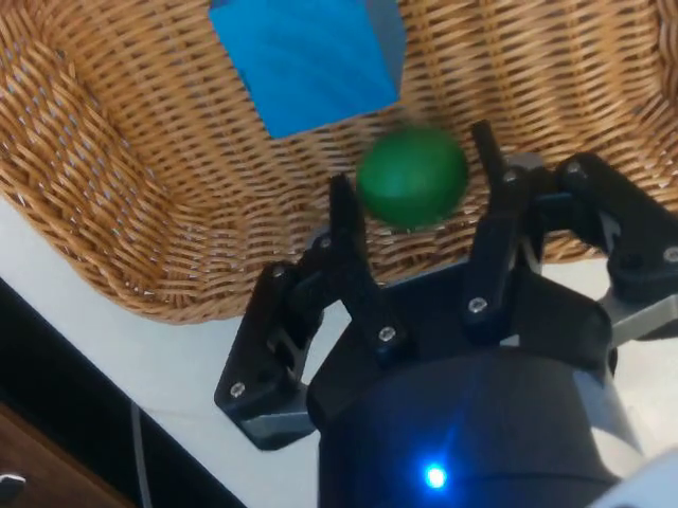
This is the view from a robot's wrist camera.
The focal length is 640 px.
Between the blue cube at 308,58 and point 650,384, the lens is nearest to the blue cube at 308,58.
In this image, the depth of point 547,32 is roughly 251 mm.
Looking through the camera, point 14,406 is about 679 mm away.
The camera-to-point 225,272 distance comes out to 328 mm.
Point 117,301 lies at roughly 321 mm from the camera.
